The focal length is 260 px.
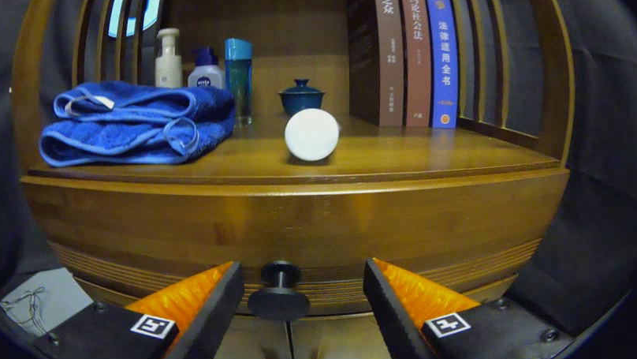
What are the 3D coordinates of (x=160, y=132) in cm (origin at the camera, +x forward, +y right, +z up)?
(17.0, -12.2, 4.0)

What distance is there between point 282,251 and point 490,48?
372 mm

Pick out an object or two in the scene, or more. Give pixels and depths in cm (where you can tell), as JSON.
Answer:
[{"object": "desk", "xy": [393, 162], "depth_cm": 17.7}, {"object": "folded blue towel", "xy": [133, 122], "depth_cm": 16.0}, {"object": "wooden cabinet", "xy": [299, 213], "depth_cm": 14.0}, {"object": "white ball", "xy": [311, 134], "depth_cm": 16.8}, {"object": "dark drawer knob", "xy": [279, 292]}]

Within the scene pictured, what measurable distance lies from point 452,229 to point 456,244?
17mm

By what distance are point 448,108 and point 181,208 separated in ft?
1.14

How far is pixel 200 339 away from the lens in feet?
0.23

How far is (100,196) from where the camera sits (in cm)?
12.7

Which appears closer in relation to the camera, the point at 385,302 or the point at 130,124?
the point at 385,302

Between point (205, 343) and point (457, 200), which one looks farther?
point (457, 200)

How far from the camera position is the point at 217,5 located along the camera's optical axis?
1.181 feet

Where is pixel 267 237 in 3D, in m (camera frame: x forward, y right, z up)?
(0.144, -0.029, -0.038)

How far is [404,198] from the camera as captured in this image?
142mm

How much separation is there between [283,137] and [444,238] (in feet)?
0.60

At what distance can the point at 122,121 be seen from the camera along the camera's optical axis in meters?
0.16

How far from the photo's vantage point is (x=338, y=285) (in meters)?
0.16

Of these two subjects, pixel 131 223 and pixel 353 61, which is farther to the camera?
pixel 353 61

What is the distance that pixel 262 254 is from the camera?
0.15 m

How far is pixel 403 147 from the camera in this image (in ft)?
0.71
